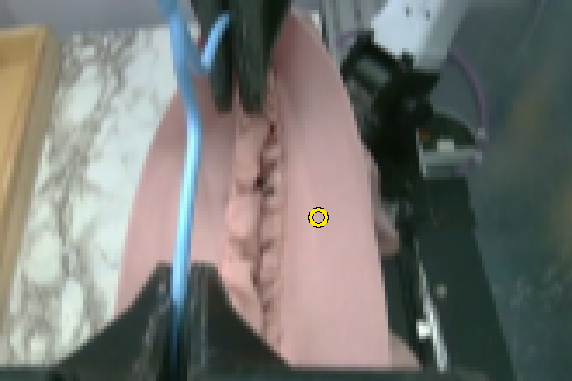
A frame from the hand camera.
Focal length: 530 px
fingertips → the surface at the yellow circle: 3.5 inches
